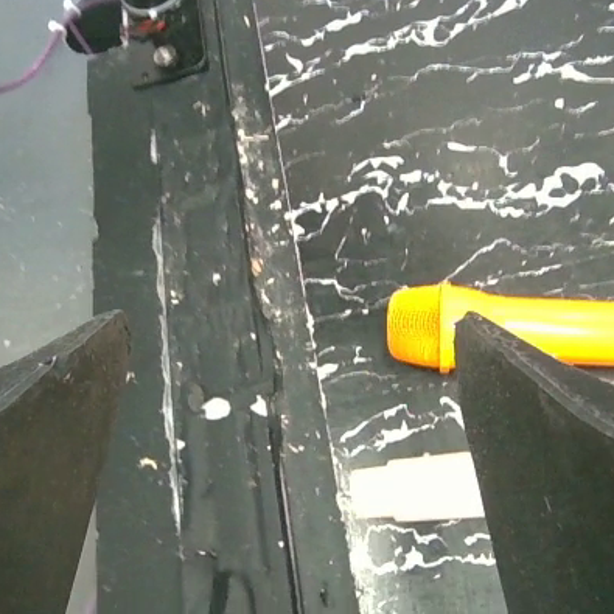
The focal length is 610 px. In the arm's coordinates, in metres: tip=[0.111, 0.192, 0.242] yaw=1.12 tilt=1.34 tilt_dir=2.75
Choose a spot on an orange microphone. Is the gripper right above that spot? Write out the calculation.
Orange microphone: pixel (585, 333)
Where the gripper would land: (393, 457)
Error right in the picture ≈ 0.106 m
Error up in the picture ≈ 0.054 m
Picture right, in the arm's axes = (cos(yaw), sin(yaw)) = (cos(1.12), sin(1.12)) = (0.436, 0.900)
Picture up, in the arm's axes = (-sin(yaw), cos(yaw)) = (-0.900, 0.436)
Move = error right × picture right + error up × picture up = 0.106 × (0.436, 0.900) + 0.054 × (-0.900, 0.436) = (-0.002, 0.119) m
Goal = tip + move = (0.111, 0.192) + (-0.002, 0.119) = (0.109, 0.311) m
Distance to move = √((-0.002)² + 0.119²) = 0.119 m
Lined up (within 0.02 m)? 0.119 ≥ 0.02, so no
